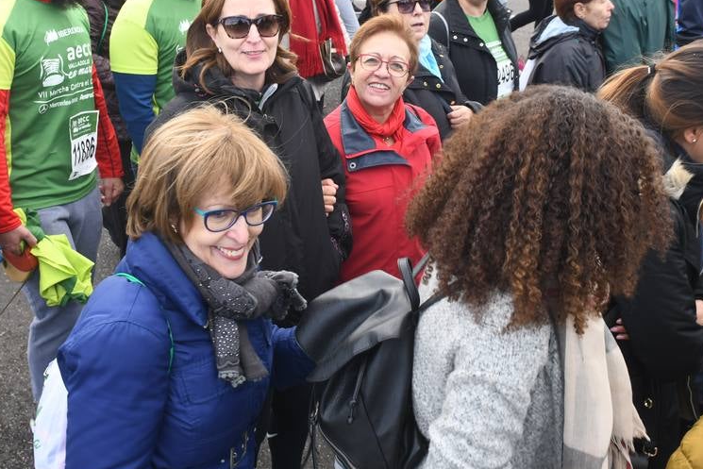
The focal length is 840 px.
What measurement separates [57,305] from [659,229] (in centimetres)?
231

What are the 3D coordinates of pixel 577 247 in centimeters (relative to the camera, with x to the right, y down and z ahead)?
(41, 2, 155)

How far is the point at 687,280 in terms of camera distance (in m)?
2.24

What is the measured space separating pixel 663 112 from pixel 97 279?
3403mm

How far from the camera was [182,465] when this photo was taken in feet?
6.35

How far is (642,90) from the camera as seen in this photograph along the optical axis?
247 cm

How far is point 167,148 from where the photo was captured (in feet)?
6.18

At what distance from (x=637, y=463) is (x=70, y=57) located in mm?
2465

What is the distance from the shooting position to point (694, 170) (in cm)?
228

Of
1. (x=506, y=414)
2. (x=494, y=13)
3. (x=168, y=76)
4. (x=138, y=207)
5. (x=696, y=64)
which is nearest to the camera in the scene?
(x=506, y=414)

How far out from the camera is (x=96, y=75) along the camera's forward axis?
3.74 metres

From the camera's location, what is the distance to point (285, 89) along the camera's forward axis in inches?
112

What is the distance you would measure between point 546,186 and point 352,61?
1.67 m

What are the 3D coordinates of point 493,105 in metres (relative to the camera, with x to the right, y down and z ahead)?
(0.29, -0.26, 1.71)

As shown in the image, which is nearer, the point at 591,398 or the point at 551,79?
the point at 591,398

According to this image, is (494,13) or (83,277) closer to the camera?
(83,277)

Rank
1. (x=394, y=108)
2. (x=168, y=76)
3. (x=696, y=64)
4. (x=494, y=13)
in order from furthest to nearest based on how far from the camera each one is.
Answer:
(x=494, y=13) > (x=168, y=76) > (x=394, y=108) > (x=696, y=64)

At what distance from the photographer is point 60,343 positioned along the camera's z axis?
343cm

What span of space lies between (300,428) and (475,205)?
5.61ft

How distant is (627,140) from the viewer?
162 cm

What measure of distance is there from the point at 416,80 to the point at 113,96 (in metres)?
1.67

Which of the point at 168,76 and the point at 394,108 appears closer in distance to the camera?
the point at 394,108

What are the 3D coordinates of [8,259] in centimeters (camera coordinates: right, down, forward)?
(-130, 10, 318)
